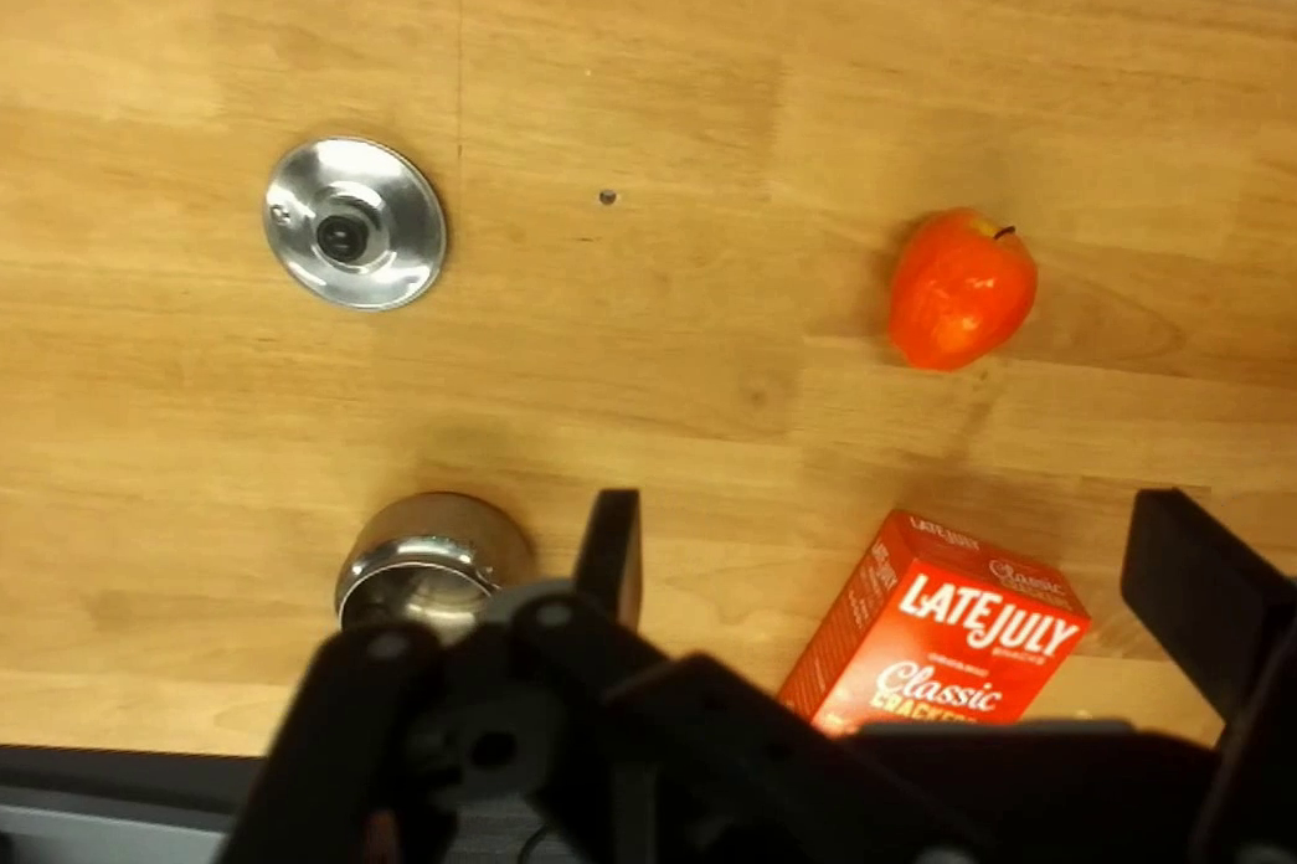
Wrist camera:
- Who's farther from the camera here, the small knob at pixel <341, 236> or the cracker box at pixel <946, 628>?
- The cracker box.
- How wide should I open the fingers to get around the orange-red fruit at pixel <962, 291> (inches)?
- 3.0 inches.
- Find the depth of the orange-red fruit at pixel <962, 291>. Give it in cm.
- 46.5 centimetres.
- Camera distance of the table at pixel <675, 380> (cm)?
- 55.3 centimetres.
